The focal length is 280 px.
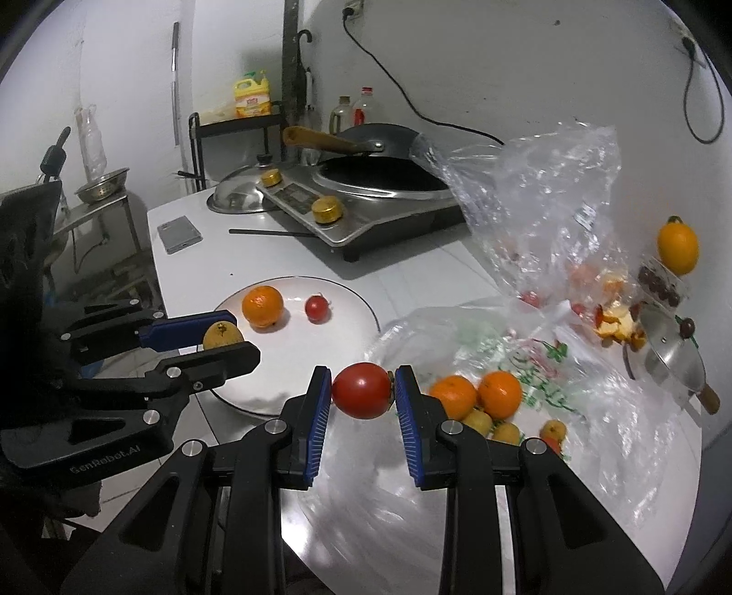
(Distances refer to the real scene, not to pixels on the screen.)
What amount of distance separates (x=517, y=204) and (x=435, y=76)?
523 mm

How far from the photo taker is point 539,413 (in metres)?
0.218

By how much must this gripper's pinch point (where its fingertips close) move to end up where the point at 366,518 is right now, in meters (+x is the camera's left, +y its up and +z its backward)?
(-0.002, -0.117, -0.025)

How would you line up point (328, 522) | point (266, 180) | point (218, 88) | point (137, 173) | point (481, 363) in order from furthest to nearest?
point (137, 173) > point (218, 88) > point (266, 180) > point (481, 363) > point (328, 522)

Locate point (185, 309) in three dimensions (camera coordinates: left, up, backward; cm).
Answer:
(22.9, -1.3, -31.6)

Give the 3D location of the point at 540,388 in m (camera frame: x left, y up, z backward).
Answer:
(-0.175, -0.087, -0.227)

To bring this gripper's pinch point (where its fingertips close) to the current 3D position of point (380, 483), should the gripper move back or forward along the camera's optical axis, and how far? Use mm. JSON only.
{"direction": "forward", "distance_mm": 46}

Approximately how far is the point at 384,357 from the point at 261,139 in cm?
127.4

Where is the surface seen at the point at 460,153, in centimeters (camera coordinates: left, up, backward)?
(-18.6, 27.8, -46.0)

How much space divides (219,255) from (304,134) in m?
0.241

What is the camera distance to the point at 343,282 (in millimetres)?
372

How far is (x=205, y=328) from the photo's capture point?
0.145 m

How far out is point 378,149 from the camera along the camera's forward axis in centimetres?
48.0

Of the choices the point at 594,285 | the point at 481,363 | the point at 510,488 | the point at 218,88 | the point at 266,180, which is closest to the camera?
the point at 510,488

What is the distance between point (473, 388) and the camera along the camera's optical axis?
210 millimetres

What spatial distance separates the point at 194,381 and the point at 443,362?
0.692 feet

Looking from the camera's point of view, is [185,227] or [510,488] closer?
[510,488]

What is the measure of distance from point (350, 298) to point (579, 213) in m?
0.317

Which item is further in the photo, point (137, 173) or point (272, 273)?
point (137, 173)

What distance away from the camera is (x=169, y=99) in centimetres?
88.6

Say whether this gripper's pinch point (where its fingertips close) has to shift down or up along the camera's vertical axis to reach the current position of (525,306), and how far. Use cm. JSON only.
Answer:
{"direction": "up", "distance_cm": 3.0}

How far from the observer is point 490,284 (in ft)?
1.263

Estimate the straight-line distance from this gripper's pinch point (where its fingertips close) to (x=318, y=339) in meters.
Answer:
0.160

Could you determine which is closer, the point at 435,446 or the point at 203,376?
the point at 435,446

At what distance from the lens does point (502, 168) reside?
29.3cm

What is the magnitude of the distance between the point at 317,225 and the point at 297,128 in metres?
0.131

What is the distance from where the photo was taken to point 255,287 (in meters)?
0.305
